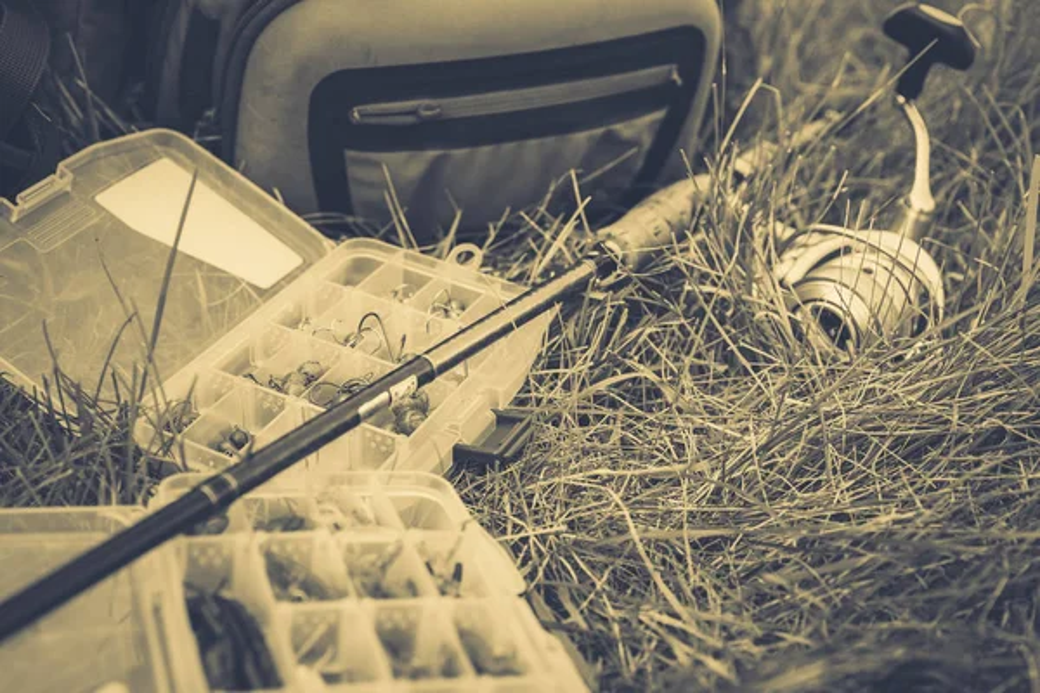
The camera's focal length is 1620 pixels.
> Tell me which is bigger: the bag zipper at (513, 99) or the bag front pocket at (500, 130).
The bag front pocket is the larger one.
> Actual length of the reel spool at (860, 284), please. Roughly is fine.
close to 67 mm
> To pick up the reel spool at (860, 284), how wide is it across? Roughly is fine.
I'd say 48 mm.
